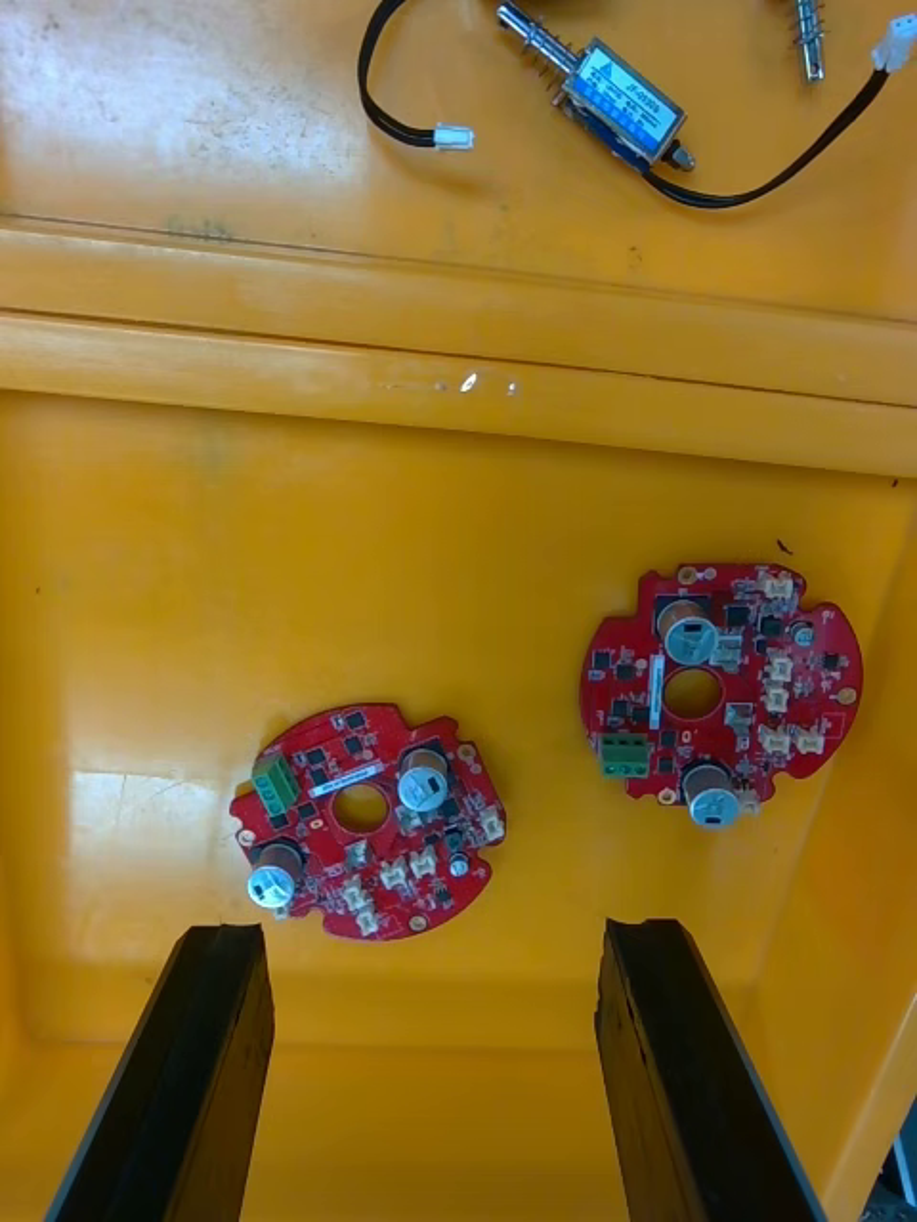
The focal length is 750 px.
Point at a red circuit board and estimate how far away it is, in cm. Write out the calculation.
Position in the image: (342, 875)
Edges: (302, 857), (482, 768)
Size in the image = √((482 - 302)² + (857 - 768)²) = 201 px
True size ≈ 7.2 cm
Depth = focal length · true size / size in the image = 750 · 7.2 / 201 = 26.9 cm
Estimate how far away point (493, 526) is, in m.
0.233
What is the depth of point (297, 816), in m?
0.260
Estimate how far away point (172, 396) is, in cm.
15.5
